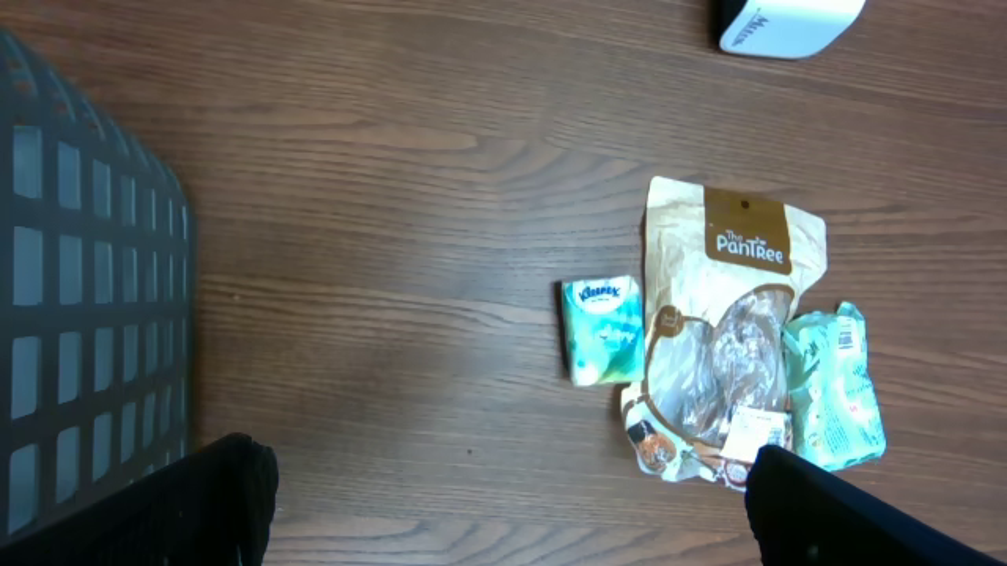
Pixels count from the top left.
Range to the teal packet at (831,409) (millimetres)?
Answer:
390
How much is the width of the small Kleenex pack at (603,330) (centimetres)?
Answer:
6
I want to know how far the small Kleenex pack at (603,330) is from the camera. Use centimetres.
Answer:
36
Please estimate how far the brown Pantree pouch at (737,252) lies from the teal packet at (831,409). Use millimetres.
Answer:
144
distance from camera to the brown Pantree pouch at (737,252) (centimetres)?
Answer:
38
